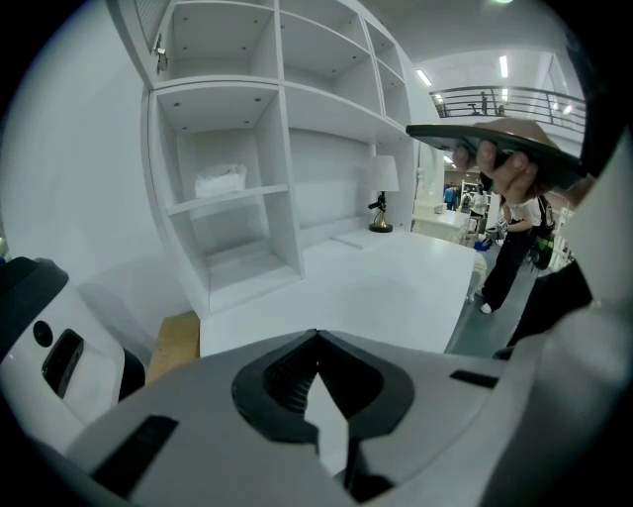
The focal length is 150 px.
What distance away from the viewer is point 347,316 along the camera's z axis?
0.304 metres

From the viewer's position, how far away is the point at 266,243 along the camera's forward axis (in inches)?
23.91

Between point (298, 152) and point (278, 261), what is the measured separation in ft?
1.575

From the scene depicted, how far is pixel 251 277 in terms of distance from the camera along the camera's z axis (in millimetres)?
456

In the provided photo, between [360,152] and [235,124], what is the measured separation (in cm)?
69.8

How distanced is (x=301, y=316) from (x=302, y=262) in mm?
162

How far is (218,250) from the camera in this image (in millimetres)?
514

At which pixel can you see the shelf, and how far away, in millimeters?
[277, 139], 319 millimeters

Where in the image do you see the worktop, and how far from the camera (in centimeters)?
(396, 287), 37.4 centimeters

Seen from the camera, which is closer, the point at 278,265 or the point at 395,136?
the point at 278,265

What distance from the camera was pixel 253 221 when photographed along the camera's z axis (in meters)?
0.567

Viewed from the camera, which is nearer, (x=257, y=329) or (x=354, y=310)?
(x=257, y=329)

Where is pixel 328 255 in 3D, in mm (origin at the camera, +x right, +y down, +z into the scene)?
(49, 13, 595)

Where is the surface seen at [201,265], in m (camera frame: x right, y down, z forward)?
(-0.360, 0.041, 0.398)

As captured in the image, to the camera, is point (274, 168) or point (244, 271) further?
point (244, 271)

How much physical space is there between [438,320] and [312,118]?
0.736m

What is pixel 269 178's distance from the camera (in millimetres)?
429

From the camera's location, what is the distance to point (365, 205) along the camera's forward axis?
932mm

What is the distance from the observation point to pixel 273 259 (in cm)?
56.4
